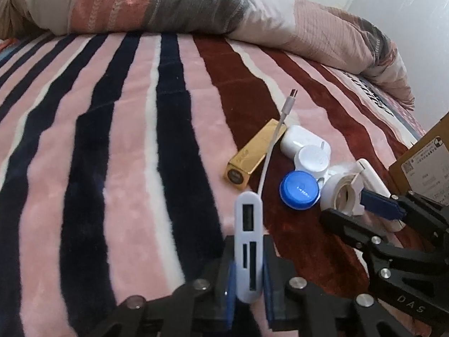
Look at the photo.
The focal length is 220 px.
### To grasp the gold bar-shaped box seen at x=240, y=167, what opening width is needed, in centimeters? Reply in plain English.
The true width of the gold bar-shaped box seen at x=240, y=167 is 1.8 cm.

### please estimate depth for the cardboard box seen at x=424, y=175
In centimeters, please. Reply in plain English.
The camera sees the cardboard box seen at x=424, y=175 at a depth of 21.3 cm.

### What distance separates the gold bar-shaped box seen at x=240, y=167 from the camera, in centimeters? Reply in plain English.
In this image, the depth of the gold bar-shaped box seen at x=240, y=167 is roughly 15.1 cm.

